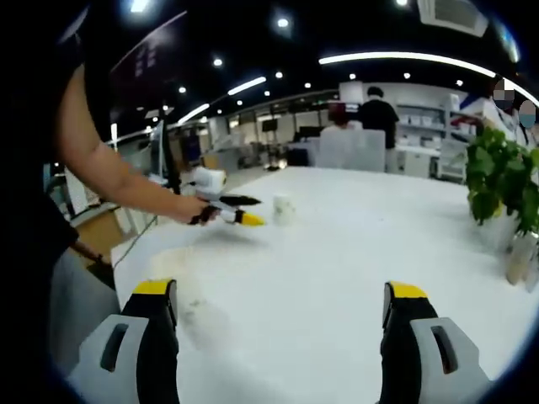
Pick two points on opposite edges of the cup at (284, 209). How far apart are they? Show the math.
Real size ≈ 5.8 cm
Edges: (274, 209), (295, 209)
Size in pixels = 295 - 274 = 21 px
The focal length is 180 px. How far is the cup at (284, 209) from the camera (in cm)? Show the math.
Depth = focal length × real size / size in pixels = 180 × 5.8 / 21 = 49.7 cm
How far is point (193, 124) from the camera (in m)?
5.195
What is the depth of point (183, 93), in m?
3.638
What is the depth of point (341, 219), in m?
0.483
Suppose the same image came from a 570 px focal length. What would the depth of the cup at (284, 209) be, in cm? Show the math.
Depth = focal length × real size / size in pixels = 570 × 5.8 / 21 = 157.4 cm
